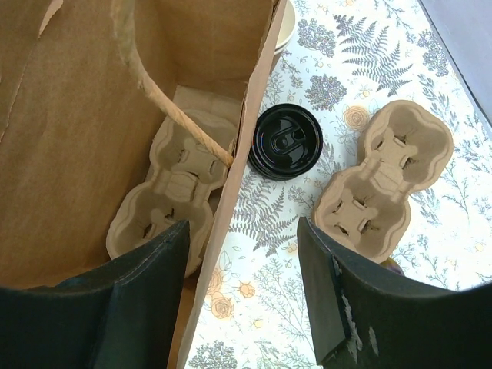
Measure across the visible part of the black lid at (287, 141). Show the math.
Actual span: about 9.6 cm
Opposite edges: (278, 180), (297, 105)
Span in pixels = sqrt((297 - 278)^2 + (180 - 105)^2) = 77 px
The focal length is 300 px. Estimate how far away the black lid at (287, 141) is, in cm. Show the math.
Depth = focal length * actual span / span in pixels = 300 * 9.6 / 77 = 37.4 cm
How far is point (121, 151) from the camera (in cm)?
29.5
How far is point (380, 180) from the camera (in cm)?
36.6
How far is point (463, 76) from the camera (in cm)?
47.0
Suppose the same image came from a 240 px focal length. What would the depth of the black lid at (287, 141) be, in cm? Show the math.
Depth = focal length * actual span / span in pixels = 240 * 9.6 / 77 = 29.9 cm
